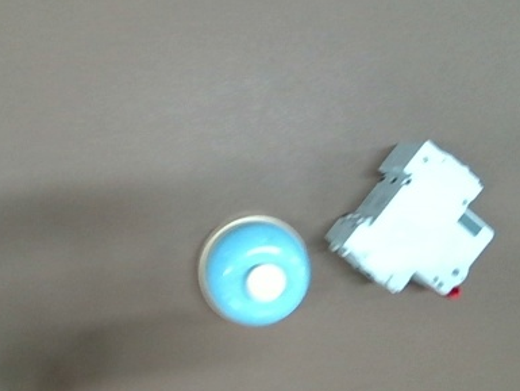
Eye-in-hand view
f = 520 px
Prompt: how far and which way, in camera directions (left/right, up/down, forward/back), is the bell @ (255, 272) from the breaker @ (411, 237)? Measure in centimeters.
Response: 8.6 cm to the left, 1.8 cm down, 1.1 cm back

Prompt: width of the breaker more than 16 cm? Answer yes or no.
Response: no

